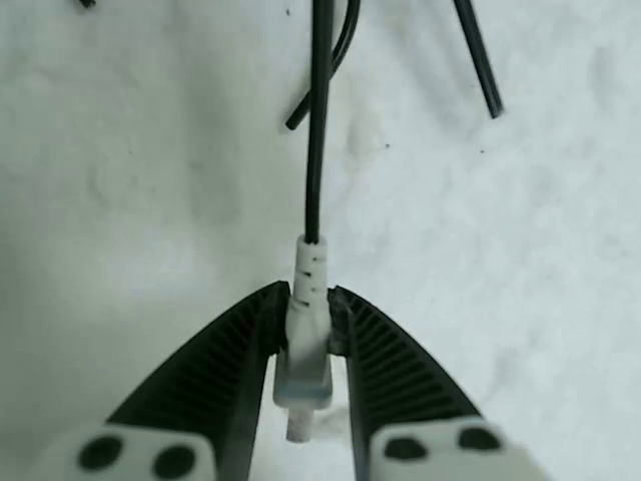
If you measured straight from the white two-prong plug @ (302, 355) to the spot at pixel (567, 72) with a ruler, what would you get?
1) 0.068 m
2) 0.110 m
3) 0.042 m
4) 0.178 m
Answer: 2) 0.110 m
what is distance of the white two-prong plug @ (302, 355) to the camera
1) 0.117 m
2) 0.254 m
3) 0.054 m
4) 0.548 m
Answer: 1) 0.117 m
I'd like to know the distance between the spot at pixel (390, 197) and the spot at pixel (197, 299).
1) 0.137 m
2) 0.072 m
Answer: 2) 0.072 m
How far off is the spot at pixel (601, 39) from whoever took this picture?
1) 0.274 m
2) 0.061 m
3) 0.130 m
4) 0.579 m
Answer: 3) 0.130 m
